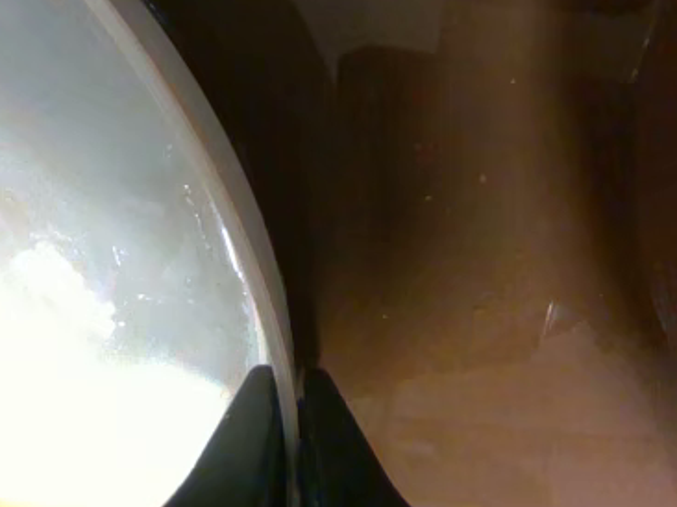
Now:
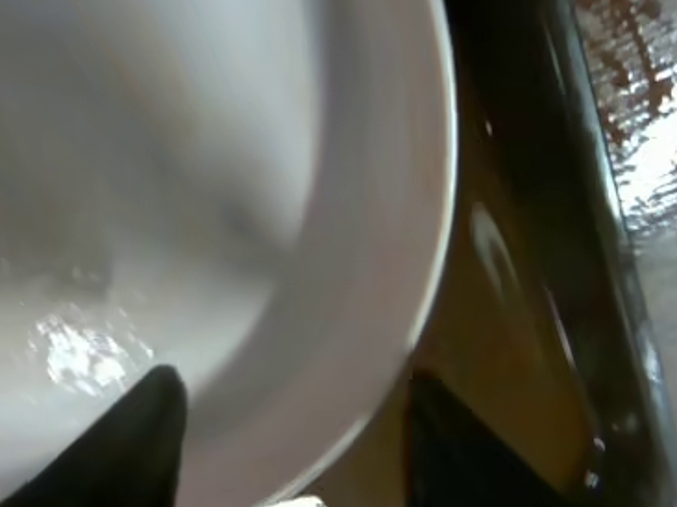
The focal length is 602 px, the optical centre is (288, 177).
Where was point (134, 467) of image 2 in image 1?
on the gripper
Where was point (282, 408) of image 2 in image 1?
out of view
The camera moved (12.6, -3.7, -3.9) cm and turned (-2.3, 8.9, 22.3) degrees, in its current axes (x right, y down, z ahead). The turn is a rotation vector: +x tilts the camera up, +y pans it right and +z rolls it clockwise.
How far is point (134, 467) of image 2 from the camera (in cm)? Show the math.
Match in image 1: it moves with the camera, so can't triangulate
Depth ≈ 7.0 cm
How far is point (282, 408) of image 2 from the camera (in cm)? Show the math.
Match in image 1: out of view, so can't triangulate
Depth ≈ 12.1 cm
